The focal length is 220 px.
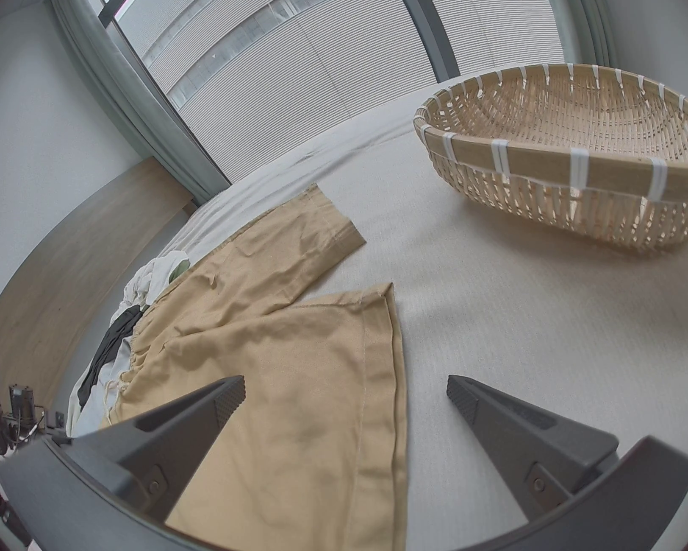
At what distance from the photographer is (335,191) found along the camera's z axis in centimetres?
31.6

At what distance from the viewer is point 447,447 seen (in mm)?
76

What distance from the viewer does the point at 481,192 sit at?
11.2cm

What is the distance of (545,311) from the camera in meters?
0.085

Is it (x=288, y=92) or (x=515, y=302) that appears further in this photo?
(x=288, y=92)

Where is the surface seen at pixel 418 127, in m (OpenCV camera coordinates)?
(0.052, -0.103, 0.131)

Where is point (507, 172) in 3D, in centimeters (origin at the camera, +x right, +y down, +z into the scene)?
(7.3, -4.6, 7.8)

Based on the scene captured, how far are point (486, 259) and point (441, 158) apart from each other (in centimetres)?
7.0

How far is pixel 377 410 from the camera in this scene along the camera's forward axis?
0.102 meters

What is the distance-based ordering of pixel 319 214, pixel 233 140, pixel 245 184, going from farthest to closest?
1. pixel 233 140
2. pixel 245 184
3. pixel 319 214

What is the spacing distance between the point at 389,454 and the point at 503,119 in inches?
13.11

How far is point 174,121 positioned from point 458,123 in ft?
4.660

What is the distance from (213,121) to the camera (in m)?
0.966

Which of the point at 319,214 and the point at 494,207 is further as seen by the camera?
the point at 319,214

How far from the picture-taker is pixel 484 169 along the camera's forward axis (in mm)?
90

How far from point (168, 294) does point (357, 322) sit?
446 mm

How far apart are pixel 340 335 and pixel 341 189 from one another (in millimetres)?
233

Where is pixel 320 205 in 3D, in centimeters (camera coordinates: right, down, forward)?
(-3.3, -9.8, 30.2)

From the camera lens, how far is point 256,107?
0.928m

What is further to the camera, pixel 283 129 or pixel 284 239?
pixel 283 129

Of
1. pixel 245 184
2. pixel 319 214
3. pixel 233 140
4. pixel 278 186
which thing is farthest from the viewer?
pixel 233 140

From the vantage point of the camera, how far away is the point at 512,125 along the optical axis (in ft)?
0.611

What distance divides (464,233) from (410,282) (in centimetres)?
5.6
